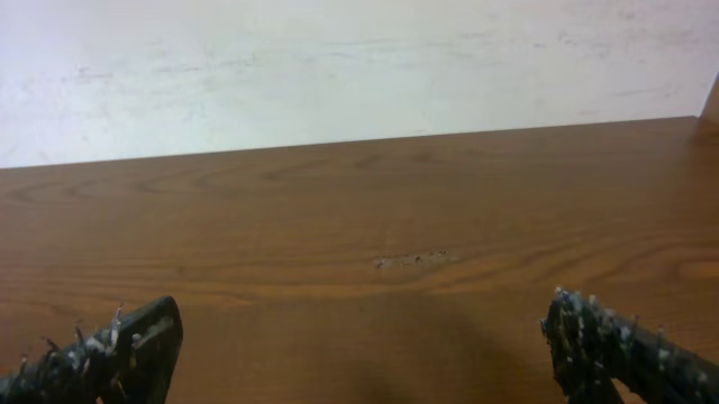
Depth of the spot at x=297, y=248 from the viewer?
About 38.1cm from the camera.
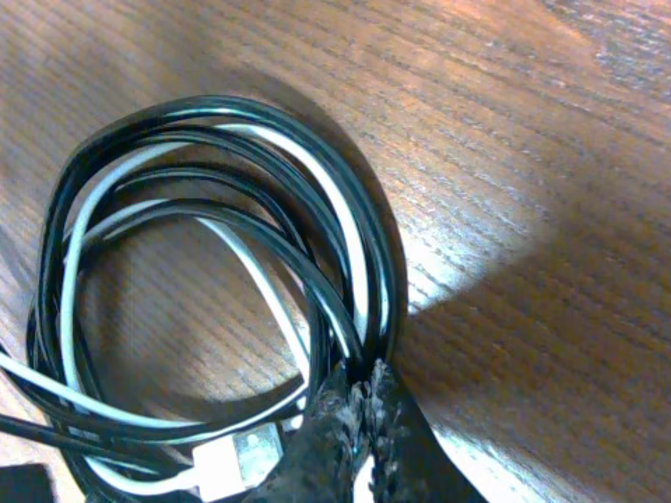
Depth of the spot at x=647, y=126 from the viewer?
About 7.3cm from the camera.
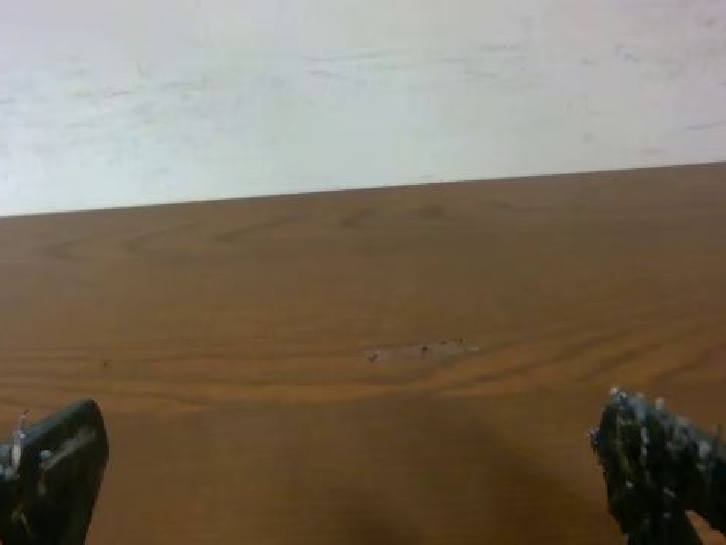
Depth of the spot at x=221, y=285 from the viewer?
About 44.0cm from the camera.
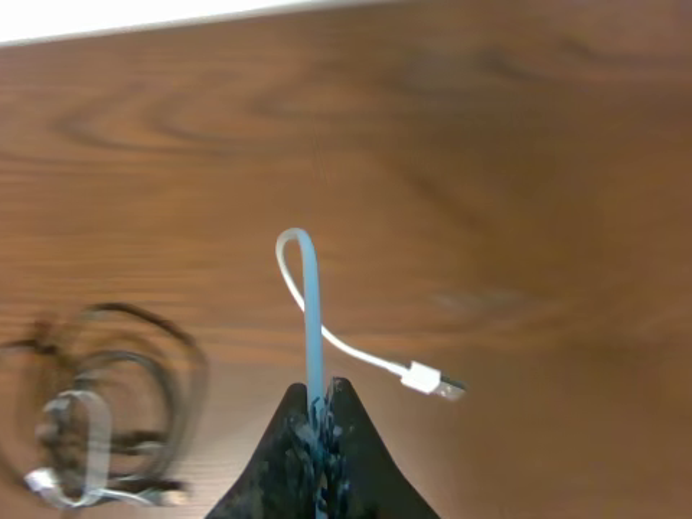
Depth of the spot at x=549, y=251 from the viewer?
About 43.0cm from the camera.
